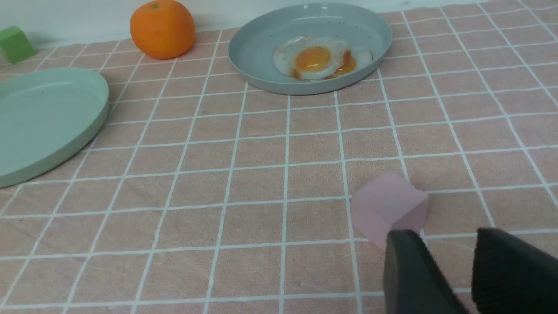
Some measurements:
farther from camera: the plate located at (341, 21) or the pink block located at (388, 203)?
Answer: the plate
Find the real distance, not the image one, between the plate located at (341, 21) and the pink block located at (388, 203).
Answer: 0.335m
width of the pink block located at (388, 203)?
Answer: 0.051m
